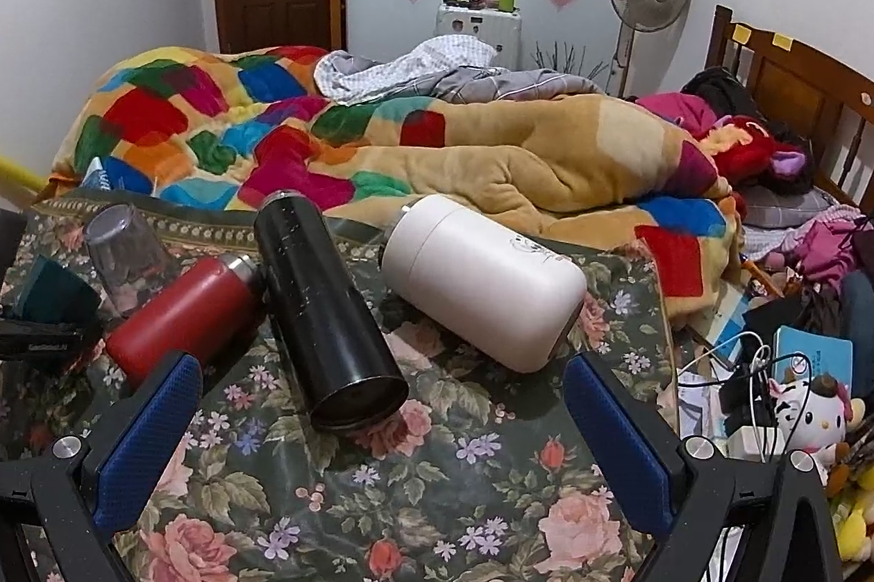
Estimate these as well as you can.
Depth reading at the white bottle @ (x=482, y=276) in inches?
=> ~10.2 in.
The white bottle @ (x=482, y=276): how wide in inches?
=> ~3.1 in.
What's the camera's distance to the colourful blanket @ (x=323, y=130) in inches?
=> ~30.6 in.
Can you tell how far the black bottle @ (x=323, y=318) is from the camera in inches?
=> ~9.9 in.
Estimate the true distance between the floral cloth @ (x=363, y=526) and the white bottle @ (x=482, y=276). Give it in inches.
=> ~6.6 in.
